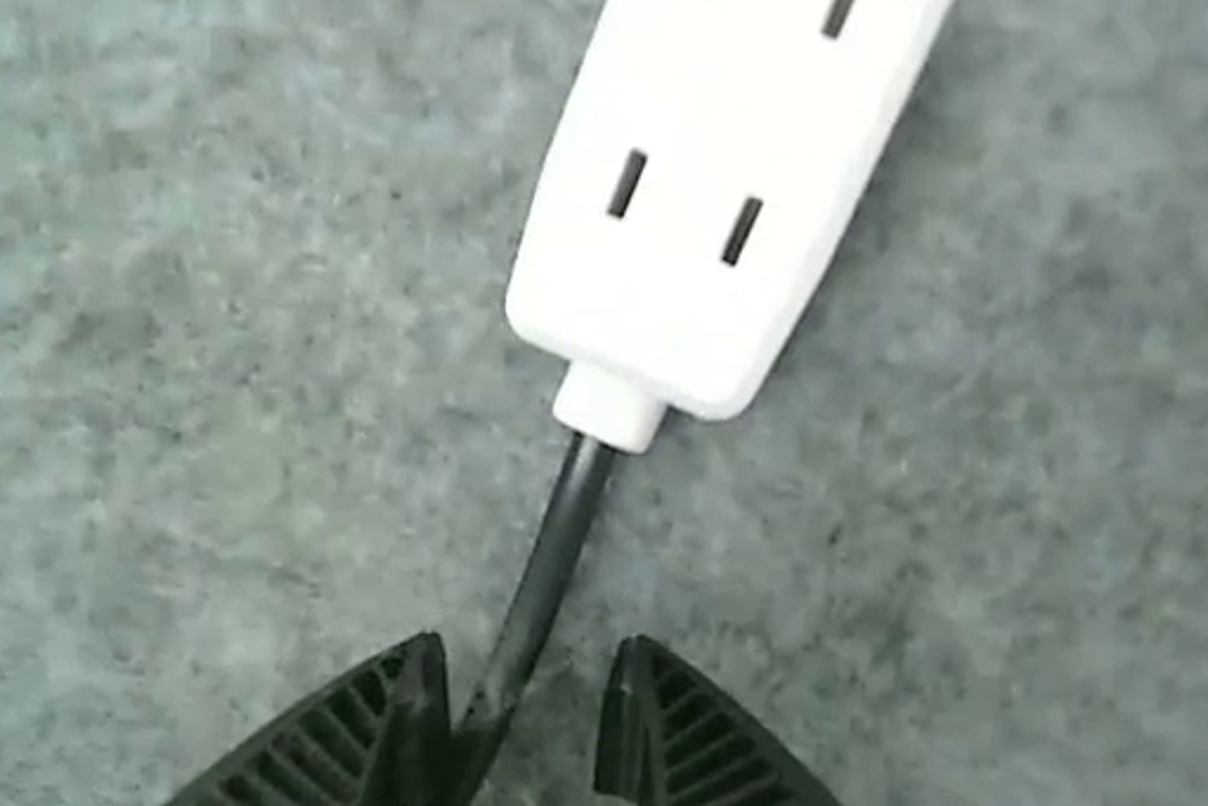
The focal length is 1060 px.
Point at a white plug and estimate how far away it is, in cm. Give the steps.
Position in the image: (752, 65)
Opposite edges: (569, 95), (849, 218)
Size in pixels = √((849 - 569)² + (218 - 95)²) = 306 px
Actual size ≈ 3.0 cm
Distance = focal length · actual size / size in pixels = 1060 · 3.0 / 306 = 10.4 cm
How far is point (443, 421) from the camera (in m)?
0.13
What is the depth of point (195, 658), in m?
0.13
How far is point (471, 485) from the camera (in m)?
0.13
